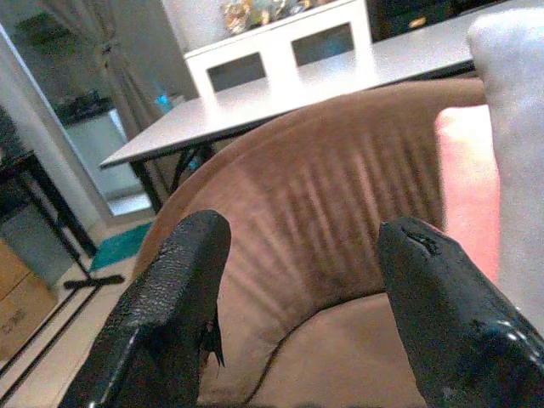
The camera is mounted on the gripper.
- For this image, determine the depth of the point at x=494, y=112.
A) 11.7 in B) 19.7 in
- A
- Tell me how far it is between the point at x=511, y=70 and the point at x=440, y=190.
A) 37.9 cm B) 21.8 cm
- A
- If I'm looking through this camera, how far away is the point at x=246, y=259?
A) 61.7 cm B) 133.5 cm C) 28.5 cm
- A
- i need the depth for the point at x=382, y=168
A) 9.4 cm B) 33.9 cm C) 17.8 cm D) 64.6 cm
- D
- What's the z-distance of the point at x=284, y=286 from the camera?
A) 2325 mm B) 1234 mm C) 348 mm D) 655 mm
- D
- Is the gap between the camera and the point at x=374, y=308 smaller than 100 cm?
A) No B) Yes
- B
